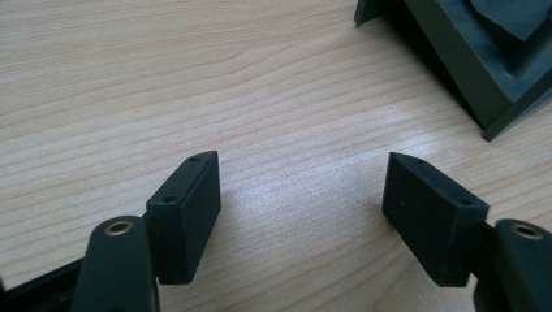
Operator: Of the surface at (63, 109) and the surface at (274, 22), which one is farther from the camera?
Robot: The surface at (274, 22) lies farther out.
Operator: What's the depth of the surface at (462, 159) in this frame?
Robot: I'd say 4.7 inches.
Operator: Which has more distance from the camera: the surface at (522, 168) or the surface at (76, 51)?
Robot: the surface at (76, 51)
